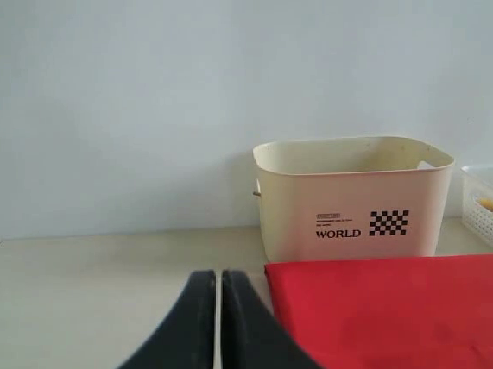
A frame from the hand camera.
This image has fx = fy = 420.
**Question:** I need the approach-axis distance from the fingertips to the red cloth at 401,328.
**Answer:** Roughly 254 millimetres ahead of the tips.

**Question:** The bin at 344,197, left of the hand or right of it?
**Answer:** Easy: right.

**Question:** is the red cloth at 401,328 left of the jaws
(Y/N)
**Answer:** N

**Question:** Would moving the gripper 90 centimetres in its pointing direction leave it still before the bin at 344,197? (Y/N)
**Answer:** N

